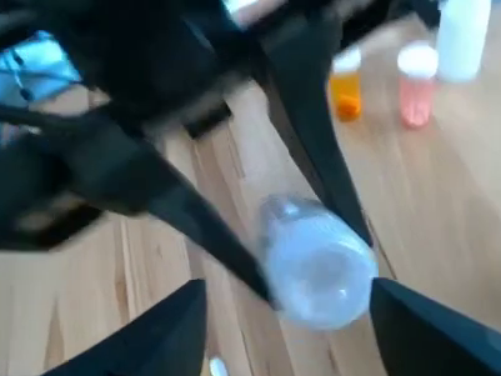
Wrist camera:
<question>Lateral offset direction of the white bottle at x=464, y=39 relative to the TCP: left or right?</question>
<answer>Right.</answer>
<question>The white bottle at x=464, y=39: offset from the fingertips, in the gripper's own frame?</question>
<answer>Right by 5.6 in, up by 3.2 in and forward by 9.1 in.</answer>
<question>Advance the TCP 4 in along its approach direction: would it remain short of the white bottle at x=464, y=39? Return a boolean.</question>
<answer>True</answer>
